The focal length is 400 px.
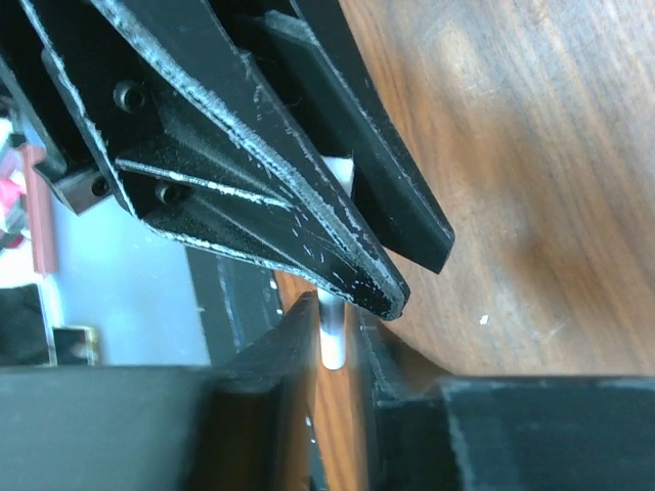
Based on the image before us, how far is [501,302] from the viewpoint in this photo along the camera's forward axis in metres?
0.225

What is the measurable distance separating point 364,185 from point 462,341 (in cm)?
17.0

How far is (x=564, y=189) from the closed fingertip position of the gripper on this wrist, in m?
0.137

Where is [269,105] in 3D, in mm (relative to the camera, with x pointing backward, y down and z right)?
(-80, -29, -13)

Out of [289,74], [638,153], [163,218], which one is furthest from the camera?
[638,153]

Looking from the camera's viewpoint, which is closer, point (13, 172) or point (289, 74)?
point (289, 74)

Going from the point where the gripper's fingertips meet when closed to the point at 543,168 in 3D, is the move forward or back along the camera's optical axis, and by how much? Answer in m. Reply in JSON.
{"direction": "forward", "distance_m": 0.057}

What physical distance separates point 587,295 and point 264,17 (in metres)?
0.193

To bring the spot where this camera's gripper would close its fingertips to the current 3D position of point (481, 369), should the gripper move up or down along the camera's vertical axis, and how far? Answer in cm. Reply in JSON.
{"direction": "down", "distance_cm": 5.1}

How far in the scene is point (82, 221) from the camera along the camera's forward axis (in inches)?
22.17

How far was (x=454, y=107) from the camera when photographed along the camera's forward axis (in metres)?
0.233

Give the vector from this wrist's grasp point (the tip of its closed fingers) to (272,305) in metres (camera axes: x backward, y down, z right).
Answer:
(-0.189, 0.027, -0.051)

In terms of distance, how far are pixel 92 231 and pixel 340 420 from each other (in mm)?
441

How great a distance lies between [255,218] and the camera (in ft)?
0.349

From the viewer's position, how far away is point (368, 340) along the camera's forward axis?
96mm

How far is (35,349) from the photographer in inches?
32.13

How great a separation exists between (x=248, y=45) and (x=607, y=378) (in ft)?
0.325

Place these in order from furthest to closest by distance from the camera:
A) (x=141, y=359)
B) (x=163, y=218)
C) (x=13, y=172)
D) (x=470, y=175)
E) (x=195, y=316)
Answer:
(x=13, y=172) > (x=141, y=359) > (x=195, y=316) > (x=470, y=175) > (x=163, y=218)

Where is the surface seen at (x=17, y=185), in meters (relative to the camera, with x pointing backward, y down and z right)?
(-0.709, -0.118, -0.567)

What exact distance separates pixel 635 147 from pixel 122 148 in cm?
20.9

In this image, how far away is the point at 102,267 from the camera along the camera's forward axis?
53.2cm

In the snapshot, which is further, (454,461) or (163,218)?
(163,218)

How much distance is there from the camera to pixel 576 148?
197 millimetres

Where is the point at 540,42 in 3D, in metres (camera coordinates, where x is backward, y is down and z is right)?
(-0.203, -0.107, 0.105)

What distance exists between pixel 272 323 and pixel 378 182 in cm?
26.0

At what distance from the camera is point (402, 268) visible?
26.3 cm
